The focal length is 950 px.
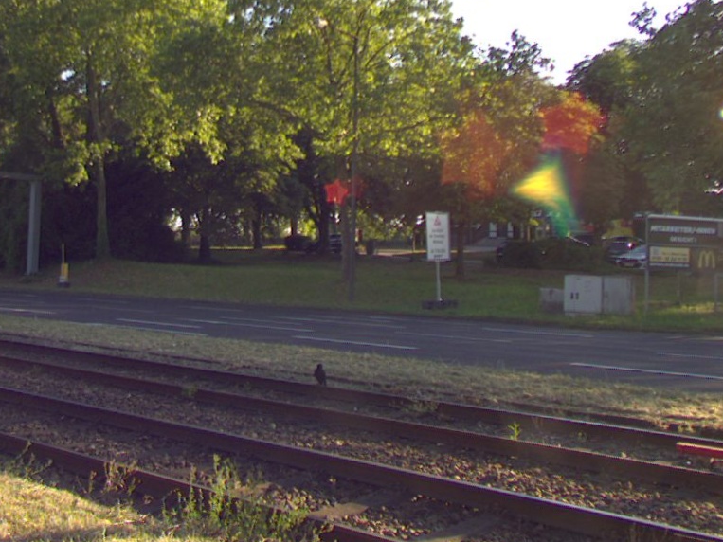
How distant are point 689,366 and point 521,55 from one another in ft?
63.9

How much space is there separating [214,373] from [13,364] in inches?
118

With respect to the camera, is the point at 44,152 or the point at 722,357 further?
the point at 44,152

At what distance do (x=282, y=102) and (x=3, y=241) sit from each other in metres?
24.1

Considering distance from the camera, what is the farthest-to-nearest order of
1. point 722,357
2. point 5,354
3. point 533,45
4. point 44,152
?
point 44,152
point 533,45
point 722,357
point 5,354

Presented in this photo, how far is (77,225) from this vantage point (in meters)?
51.9

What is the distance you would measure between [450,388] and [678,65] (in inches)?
907

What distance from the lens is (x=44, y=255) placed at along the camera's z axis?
176ft

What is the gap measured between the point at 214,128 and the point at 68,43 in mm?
10496

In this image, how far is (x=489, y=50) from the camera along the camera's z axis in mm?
35154

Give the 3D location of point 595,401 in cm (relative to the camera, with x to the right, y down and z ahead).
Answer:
(245, 135, 1098)

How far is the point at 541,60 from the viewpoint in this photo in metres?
35.0

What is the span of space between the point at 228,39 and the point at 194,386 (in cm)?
2677

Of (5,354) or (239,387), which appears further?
(5,354)

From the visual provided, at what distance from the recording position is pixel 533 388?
1156 cm

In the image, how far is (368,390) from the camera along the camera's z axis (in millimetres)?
11936

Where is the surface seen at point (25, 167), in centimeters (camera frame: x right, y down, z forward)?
(-1977, -594, 5322)

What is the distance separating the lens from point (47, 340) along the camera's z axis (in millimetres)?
16445

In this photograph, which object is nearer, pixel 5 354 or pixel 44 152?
pixel 5 354

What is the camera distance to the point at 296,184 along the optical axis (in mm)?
57731

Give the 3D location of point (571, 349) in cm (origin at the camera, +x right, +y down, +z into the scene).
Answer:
(410, 150, 2035)

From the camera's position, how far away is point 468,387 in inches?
462

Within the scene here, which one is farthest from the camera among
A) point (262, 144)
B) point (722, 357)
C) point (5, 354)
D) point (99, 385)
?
point (262, 144)
